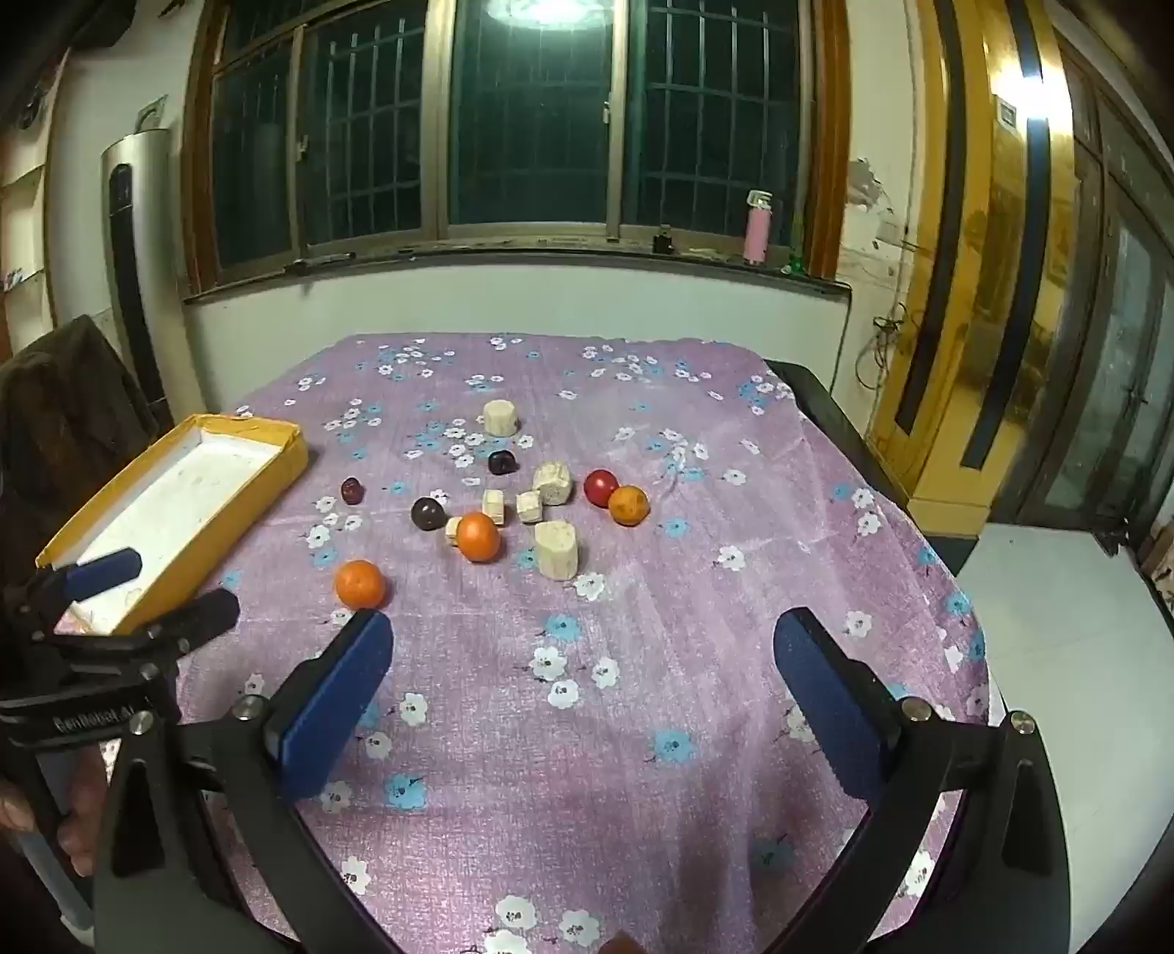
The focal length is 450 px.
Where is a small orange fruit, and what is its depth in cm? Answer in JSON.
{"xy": [478, 538], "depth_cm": 29.8}
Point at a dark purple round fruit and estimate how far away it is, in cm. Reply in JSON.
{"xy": [430, 514], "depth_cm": 33.2}
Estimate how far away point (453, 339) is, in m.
0.73
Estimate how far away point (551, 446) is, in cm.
44.4
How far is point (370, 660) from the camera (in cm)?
9.2
